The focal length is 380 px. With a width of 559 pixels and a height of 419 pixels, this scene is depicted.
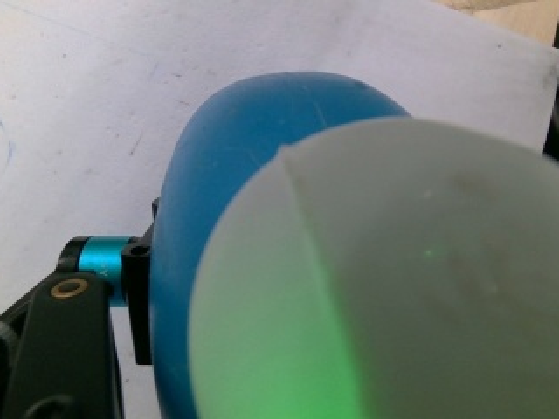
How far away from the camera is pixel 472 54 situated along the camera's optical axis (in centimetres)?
26.1

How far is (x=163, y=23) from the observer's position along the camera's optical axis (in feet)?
0.81

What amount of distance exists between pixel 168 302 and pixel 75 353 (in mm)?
19

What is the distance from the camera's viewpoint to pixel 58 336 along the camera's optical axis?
6.3 cm

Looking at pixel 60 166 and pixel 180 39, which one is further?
pixel 180 39

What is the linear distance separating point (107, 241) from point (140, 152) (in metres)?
0.14

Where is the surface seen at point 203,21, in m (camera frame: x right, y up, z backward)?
(-0.051, 0.126, -0.251)

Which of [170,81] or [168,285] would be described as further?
[170,81]

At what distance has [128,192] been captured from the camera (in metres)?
0.22

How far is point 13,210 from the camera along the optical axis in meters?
0.21

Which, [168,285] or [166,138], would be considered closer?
[168,285]

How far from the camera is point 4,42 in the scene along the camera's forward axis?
0.772 ft

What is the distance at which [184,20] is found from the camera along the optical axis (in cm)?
25.0

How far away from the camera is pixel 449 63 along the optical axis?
10.15 inches

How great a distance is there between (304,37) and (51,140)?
0.570 ft

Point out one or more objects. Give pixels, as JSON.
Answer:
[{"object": "cap", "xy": [418, 288]}]

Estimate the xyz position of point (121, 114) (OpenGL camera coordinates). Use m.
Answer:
(-0.098, 0.059, -0.229)

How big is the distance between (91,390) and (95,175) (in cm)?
19.0
